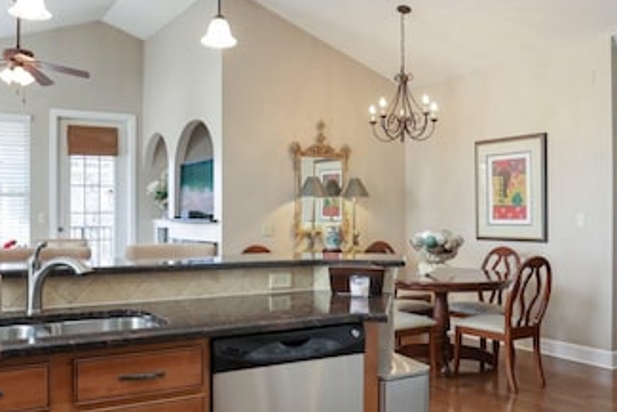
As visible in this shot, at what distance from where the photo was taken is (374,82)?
6625 mm

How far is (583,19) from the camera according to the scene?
4967mm

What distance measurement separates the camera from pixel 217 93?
568 cm

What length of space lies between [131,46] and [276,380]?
251 inches

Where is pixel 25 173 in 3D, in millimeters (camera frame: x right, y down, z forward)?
(-3342, -380, 6705)

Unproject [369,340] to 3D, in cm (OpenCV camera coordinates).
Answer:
(22, 51, 225)

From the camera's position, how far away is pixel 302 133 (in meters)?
6.14

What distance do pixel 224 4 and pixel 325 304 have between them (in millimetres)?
4194

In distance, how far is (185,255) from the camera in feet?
12.9

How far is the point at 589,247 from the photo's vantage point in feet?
17.1

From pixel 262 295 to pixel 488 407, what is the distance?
2204 mm

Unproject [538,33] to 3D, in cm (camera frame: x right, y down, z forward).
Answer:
(189, -143, 528)

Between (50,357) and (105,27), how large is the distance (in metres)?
6.50

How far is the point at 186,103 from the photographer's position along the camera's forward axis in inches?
250

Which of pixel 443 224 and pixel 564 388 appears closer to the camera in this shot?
pixel 564 388

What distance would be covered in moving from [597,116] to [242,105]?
3050mm

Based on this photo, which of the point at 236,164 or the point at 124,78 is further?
the point at 124,78

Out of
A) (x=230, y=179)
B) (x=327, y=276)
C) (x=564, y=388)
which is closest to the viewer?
(x=327, y=276)

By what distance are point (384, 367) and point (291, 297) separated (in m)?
0.51

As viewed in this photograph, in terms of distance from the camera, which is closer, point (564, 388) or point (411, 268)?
point (564, 388)

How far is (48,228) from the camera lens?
679cm

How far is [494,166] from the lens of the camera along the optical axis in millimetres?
5944

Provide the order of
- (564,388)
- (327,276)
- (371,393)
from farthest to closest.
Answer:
1. (564,388)
2. (327,276)
3. (371,393)
